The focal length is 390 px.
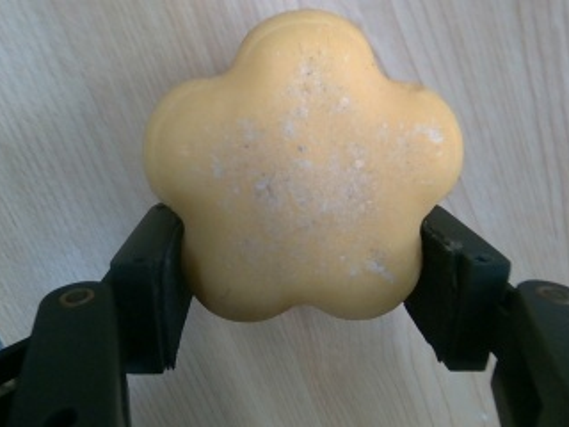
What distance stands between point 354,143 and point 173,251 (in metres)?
0.041

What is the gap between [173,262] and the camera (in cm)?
7.6

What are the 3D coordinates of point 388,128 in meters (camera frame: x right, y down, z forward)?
(0.020, -0.016, 0.074)

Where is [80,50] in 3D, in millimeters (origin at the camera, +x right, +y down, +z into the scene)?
(-55, -44, 102)

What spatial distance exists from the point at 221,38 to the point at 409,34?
53 millimetres

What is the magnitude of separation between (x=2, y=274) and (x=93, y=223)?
0.032 m

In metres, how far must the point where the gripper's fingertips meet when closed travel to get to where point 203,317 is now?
0.039

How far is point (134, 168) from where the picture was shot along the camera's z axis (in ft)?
0.359

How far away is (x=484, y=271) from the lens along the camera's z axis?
7.2 cm

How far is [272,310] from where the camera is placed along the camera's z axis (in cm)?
8.0

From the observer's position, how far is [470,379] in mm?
133

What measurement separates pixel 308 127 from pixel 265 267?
0.028 metres

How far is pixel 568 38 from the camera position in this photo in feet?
0.378

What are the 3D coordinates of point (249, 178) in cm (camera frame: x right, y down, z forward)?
(-0.7, -0.6, 7.2)

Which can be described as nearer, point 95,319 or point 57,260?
point 95,319

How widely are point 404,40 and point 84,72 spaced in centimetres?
9.0

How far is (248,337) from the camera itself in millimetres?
122

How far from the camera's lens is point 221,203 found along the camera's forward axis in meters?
0.074

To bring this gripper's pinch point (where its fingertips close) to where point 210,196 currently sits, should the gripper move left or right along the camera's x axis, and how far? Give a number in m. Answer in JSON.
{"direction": "left", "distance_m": 0.019}

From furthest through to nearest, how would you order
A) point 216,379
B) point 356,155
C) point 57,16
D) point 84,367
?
point 216,379, point 57,16, point 356,155, point 84,367

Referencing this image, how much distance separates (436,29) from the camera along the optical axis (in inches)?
4.36

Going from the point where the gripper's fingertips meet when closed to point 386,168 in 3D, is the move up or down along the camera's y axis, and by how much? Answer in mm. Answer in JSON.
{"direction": "up", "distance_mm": 17}

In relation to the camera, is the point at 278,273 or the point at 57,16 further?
the point at 57,16

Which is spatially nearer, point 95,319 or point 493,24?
point 95,319

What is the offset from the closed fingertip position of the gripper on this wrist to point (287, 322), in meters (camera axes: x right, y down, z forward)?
(-0.004, 0.026, 0.010)

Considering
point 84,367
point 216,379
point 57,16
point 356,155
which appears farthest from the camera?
point 216,379

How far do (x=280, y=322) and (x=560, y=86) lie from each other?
11.1 centimetres
